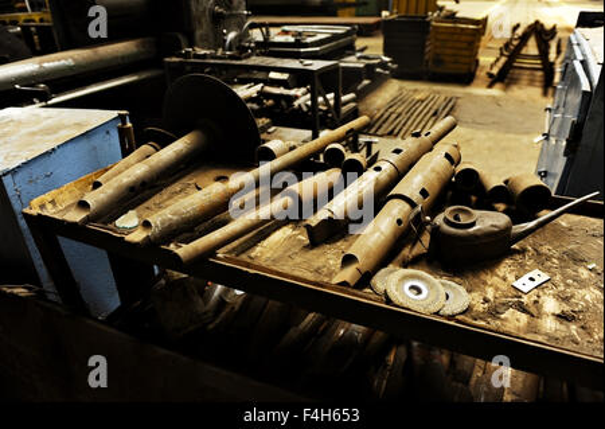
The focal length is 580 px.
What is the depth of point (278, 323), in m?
1.618
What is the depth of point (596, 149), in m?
1.688
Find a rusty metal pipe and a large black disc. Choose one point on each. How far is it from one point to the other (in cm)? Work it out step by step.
Rusty metal pipe: pixel (226, 191), depth ≈ 139.3 cm
Large black disc: pixel (213, 112), depth ≈ 157.7 cm
Difference across the image ≈ 23.3 cm
Depth difference = 157.7 - 139.3 = 18.4 cm
Straight-line distance = sqrt(difference across the image^2 + depth difference^2) = sqrt(23.3^2 + 18.4^2) = 29.7 cm
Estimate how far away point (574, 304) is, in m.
1.176
